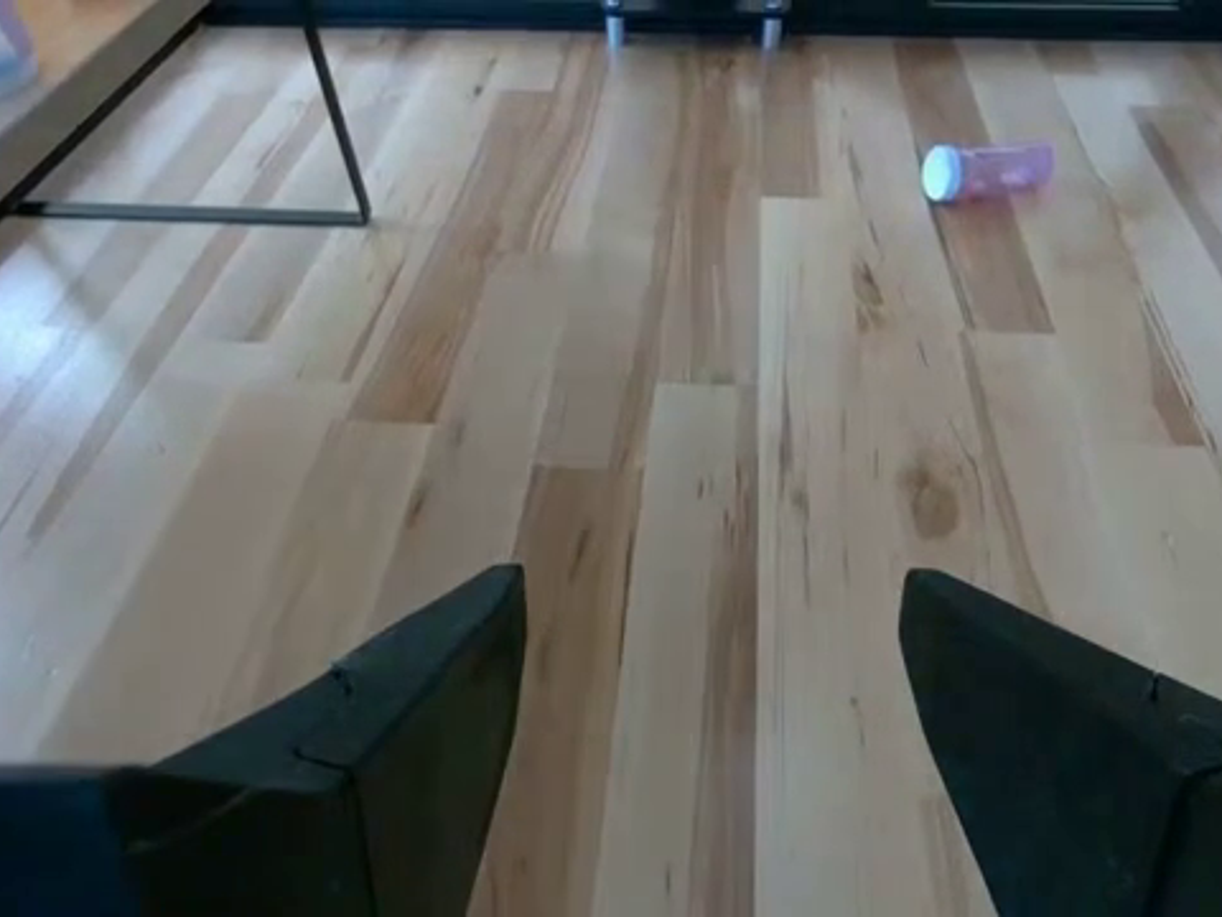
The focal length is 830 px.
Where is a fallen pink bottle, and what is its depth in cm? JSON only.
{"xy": [989, 171], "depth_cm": 42.5}
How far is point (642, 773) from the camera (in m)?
0.245
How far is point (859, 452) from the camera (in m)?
0.324
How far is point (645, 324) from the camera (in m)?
0.374
